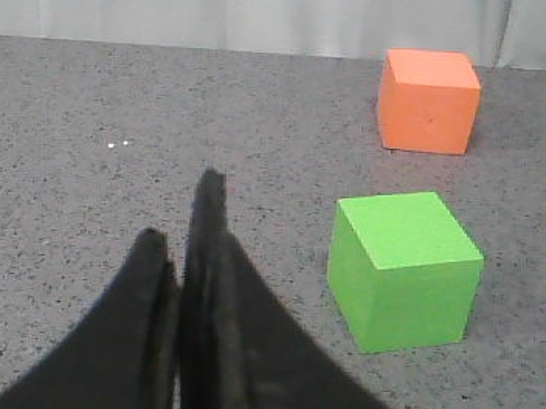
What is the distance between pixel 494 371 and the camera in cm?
44.3

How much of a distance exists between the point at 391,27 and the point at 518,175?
0.206m

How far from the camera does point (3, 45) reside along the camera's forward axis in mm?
706

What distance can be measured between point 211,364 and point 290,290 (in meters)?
0.386

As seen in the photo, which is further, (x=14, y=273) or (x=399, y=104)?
(x=399, y=104)

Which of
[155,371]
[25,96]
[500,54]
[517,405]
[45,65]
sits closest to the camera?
[155,371]

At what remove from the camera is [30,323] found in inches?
17.09

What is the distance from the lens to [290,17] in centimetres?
71.7

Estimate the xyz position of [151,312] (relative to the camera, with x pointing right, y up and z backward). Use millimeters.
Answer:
(-15, -13, -95)

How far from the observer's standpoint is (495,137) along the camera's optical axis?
2.097ft

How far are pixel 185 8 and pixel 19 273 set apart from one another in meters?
0.346

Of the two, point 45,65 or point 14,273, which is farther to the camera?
point 45,65

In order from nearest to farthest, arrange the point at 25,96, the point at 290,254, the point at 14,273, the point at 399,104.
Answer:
1. the point at 14,273
2. the point at 290,254
3. the point at 399,104
4. the point at 25,96

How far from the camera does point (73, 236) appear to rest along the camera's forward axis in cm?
49.6

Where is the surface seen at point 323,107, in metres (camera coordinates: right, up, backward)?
(0.043, 0.083, -0.655)

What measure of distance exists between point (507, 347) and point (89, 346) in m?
0.407

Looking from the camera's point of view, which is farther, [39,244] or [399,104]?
[399,104]

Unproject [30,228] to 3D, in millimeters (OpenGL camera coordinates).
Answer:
(-161, -17, -499)

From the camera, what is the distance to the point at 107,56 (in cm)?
70.4

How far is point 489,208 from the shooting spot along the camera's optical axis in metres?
0.559

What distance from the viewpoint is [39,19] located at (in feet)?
2.351

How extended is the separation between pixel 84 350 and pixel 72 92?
1.942ft

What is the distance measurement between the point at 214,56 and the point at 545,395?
1.386 feet
